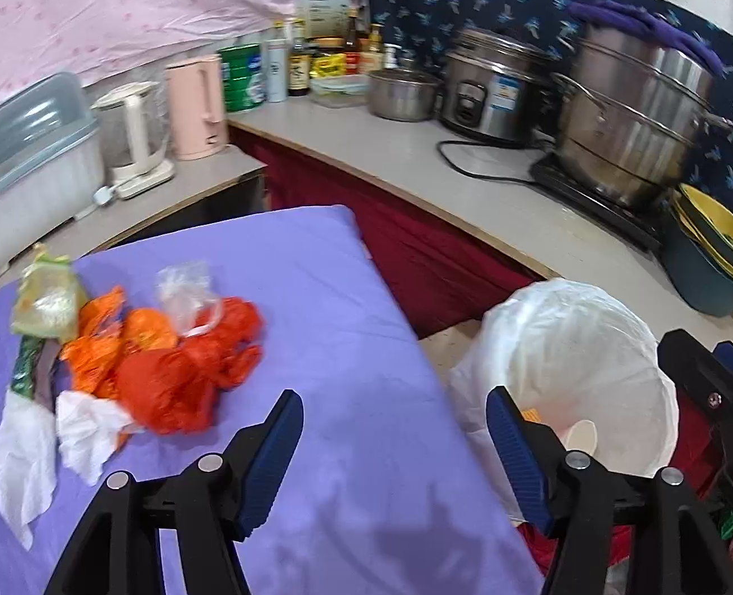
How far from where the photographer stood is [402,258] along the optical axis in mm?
711

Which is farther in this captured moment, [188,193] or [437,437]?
[188,193]

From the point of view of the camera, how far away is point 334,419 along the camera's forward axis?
11.54 inches

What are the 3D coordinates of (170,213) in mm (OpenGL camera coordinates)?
(-377, 159, -574)

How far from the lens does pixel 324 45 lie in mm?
885

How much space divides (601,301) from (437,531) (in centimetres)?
32.3

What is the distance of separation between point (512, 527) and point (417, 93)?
0.833 meters

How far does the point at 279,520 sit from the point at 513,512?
0.768ft

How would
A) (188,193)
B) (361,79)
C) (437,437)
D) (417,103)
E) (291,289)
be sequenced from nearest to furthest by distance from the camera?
(437,437)
(291,289)
(188,193)
(417,103)
(361,79)

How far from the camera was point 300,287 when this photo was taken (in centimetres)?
40.2

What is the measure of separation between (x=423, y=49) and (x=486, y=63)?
49.5 cm

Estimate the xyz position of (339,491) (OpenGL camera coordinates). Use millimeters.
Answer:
(-24, -155, -247)

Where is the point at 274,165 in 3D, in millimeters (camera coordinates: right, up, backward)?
(-232, 326, -795)

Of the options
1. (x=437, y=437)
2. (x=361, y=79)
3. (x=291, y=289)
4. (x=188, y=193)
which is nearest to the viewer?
(x=437, y=437)

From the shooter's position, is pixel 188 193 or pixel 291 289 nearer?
pixel 291 289

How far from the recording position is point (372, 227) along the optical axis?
0.703 metres

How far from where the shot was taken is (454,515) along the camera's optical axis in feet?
0.778

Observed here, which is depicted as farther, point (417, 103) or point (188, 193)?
point (417, 103)

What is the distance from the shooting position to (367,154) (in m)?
0.606

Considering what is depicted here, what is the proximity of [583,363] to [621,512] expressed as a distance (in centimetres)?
43.0

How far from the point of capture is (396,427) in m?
0.292

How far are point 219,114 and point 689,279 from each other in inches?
37.57

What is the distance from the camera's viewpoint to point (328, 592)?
7.33 inches
